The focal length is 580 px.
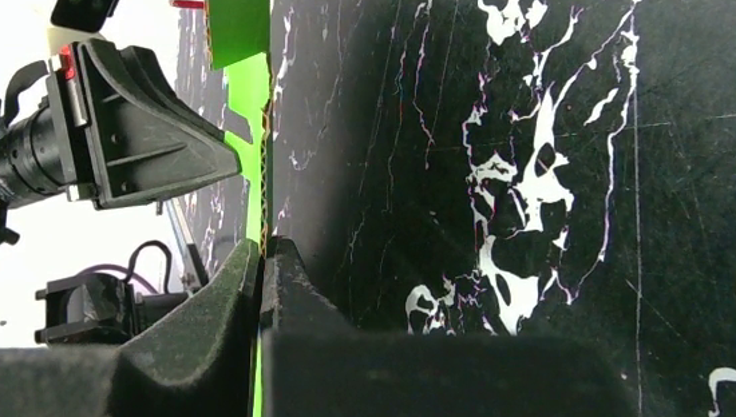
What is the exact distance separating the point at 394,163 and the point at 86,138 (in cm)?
19.6

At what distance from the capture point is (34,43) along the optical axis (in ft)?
2.087

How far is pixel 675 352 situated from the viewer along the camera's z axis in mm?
139

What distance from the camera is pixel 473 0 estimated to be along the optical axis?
7.55 inches

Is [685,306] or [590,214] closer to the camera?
[685,306]

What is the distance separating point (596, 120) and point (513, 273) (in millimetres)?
53

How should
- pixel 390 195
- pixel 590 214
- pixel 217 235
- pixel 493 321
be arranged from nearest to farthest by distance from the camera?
pixel 590 214, pixel 493 321, pixel 390 195, pixel 217 235

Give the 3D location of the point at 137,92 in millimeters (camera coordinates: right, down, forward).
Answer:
(-134, -67, 321)

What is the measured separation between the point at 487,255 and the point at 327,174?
12.6cm

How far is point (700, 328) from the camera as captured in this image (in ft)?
0.437

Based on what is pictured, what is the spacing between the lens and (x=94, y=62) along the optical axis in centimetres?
31.3

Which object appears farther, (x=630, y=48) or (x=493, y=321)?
(x=493, y=321)

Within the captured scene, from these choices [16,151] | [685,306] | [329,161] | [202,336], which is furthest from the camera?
[16,151]

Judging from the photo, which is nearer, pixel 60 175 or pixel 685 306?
pixel 685 306

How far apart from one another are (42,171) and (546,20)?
1.034 feet

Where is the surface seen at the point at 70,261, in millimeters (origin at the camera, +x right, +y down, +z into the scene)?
(-435, 78, 803)

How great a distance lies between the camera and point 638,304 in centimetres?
14.6

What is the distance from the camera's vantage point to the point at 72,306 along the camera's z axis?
19.75 inches

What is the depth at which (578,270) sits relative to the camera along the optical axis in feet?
0.528

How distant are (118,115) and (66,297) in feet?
0.869

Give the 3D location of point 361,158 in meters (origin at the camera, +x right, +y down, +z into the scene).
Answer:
(-0.004, -0.023, 0.266)

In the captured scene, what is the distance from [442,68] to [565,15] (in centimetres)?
5.6

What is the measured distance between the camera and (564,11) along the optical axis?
0.523ft
